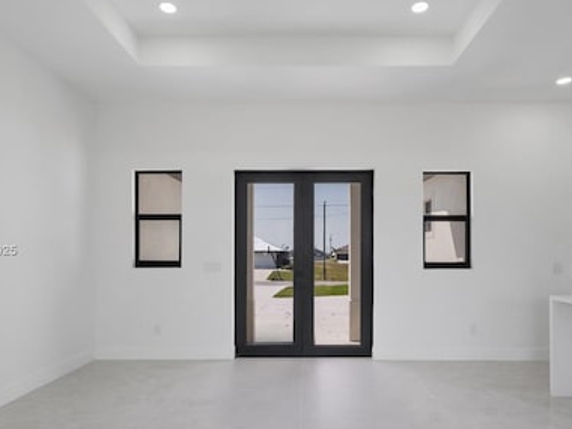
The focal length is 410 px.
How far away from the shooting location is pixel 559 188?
186 inches

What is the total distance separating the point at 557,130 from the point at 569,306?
246cm

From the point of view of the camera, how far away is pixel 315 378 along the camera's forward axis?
12.7ft

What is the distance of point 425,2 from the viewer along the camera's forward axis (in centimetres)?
341

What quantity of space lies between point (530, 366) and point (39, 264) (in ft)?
16.8

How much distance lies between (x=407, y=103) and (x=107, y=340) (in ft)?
14.7

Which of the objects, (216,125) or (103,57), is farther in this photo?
(216,125)

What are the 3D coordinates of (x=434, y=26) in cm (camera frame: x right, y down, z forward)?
(134, -166, 375)

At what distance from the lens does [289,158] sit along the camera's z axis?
16.0 ft

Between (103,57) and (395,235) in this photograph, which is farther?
(395,235)

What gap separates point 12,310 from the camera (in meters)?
3.47

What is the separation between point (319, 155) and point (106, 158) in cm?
252

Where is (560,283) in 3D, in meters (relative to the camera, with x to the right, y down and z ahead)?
(3.25, 0.82, 4.59)

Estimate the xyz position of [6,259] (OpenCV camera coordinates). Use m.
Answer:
(-2.29, 0.39, 3.46)

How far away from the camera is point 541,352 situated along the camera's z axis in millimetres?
4469

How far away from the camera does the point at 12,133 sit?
3624 millimetres

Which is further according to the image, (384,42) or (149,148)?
(149,148)

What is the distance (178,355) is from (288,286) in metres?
1.51

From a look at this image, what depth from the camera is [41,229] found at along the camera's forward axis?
393 cm

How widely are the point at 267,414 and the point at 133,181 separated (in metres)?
3.23

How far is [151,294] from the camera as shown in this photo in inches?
189
